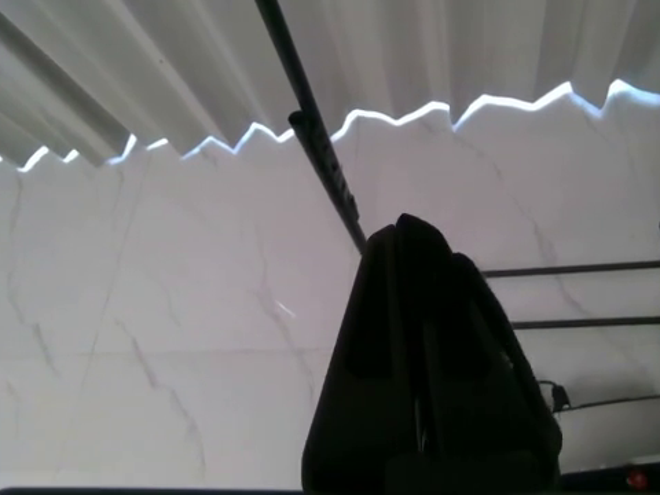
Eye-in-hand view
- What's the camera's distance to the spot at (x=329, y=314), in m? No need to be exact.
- 1.2 meters
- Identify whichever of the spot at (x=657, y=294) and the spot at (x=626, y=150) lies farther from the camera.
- the spot at (x=626, y=150)
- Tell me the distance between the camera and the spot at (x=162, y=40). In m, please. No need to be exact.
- 1.2 meters
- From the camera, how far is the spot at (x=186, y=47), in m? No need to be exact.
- 1.3 meters
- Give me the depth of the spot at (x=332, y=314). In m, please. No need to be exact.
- 1.2 meters
